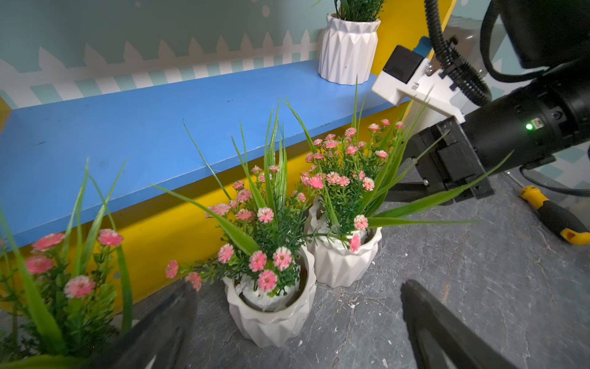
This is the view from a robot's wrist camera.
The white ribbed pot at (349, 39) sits 30.3cm from the camera.
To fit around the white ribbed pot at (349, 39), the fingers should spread 8.6cm.
